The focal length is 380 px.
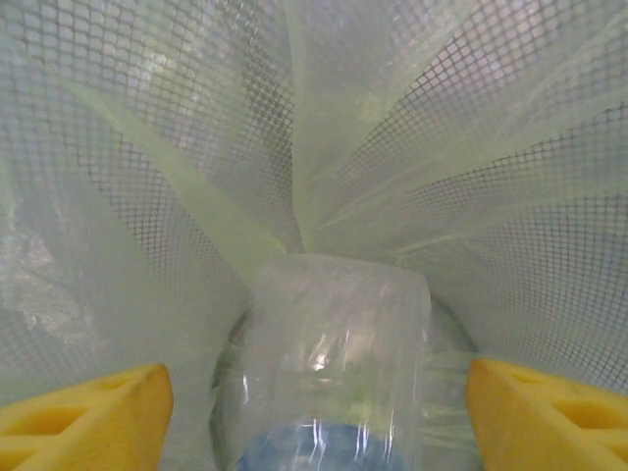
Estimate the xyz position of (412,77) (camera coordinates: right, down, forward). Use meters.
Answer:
(0.031, -0.051, 0.123)

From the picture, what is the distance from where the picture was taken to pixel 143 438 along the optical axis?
0.264 ft

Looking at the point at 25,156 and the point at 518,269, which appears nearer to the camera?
the point at 25,156

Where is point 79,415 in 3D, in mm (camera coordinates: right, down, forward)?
(-43, 33, 70)

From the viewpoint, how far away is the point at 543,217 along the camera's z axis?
15.3 cm

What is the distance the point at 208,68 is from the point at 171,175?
4.3 centimetres

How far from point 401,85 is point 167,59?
0.074 meters

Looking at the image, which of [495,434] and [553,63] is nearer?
[495,434]

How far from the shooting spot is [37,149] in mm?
104

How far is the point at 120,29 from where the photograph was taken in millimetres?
99

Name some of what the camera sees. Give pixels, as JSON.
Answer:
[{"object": "mesh liner", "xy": [196, 147]}, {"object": "clear blue-labelled bottle", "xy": [339, 324]}]

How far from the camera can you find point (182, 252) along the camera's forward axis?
176 millimetres

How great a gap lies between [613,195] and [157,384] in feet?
0.483

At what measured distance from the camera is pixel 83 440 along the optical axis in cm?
6.1

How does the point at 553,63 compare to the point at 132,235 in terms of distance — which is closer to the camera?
the point at 553,63

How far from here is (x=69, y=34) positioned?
3.69 inches

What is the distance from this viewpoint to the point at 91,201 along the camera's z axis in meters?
0.123
